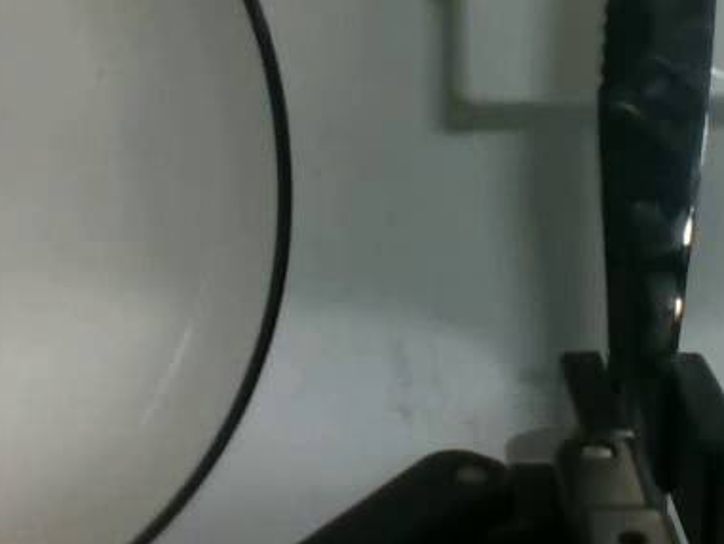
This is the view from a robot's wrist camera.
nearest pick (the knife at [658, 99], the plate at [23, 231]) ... the knife
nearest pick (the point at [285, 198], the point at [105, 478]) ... the point at [285, 198]
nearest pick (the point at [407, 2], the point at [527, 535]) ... the point at [527, 535]
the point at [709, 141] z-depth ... 20.7 centimeters
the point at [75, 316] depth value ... 22.0 centimeters
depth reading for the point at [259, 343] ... 19.7 centimeters
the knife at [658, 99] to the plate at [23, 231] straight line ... 11.8 centimeters
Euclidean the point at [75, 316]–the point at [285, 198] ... 5.5 centimeters
